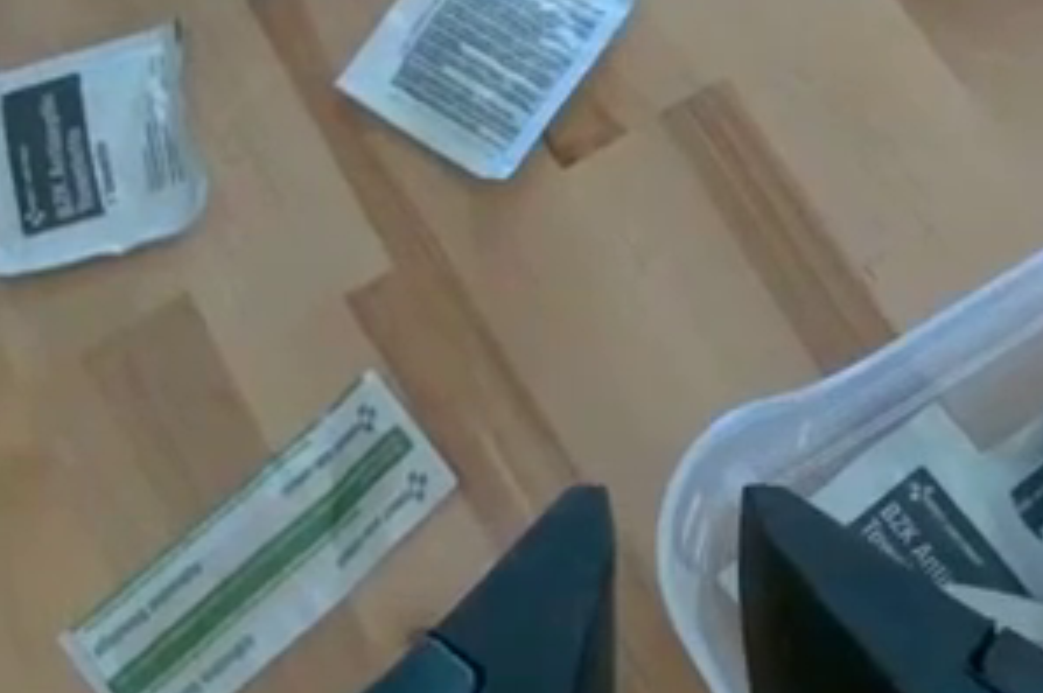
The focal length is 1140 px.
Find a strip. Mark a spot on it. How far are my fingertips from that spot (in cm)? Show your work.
Where the fingertips would meet: at (703, 545), depth ≈ 10.9 cm
Strip: at (236, 589), depth ≈ 24.4 cm
Forward = object depth − fingertip depth = 24.4 − 10.9 = 13.5 cm
Right of the fingertips ≈ -8.7 cm
Down from the fingertips ≈ 3.3 cm
Distance = √(forward² + right² + down²) = √(13.5² + (-8.7)² + 3.3²) = 16.4 cm
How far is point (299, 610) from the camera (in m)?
0.242
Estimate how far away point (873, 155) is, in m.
0.256
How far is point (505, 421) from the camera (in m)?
0.248
